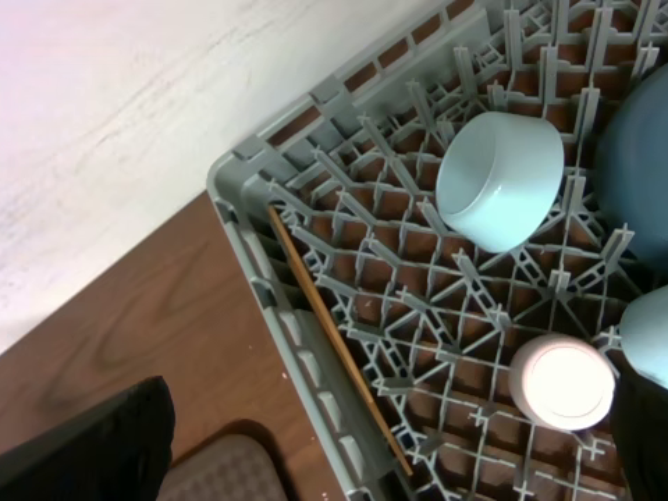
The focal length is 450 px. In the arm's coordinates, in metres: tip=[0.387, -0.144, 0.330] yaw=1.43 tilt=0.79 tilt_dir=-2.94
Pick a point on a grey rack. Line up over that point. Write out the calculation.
Grey rack: pixel (547, 57)
Going straight down, the gripper lands at: (503, 398)
Gap right in the image ≈ 0.063 m
Gap up in the image ≈ 0.276 m
Image right, in the arm's axes = (cos(yaw), sin(yaw)) = (cos(1.43), sin(1.43)) = (0.140, 0.990)
Image up, in the arm's axes = (-sin(yaw), cos(yaw)) = (-0.990, 0.140)
Move = gap right × image right + gap up × image up = 0.063 × (0.140, 0.990) + 0.276 × (-0.990, 0.140) = (-0.264, 0.101) m
Target = tip + move = (0.387, -0.144) + (-0.264, 0.101) = (0.123, -0.043) m
Distance to move = √((-0.264)² + 0.101²) = 0.283 m
Lined up before moving (within 0.02 m)? 0.283 ≥ 0.02, so no
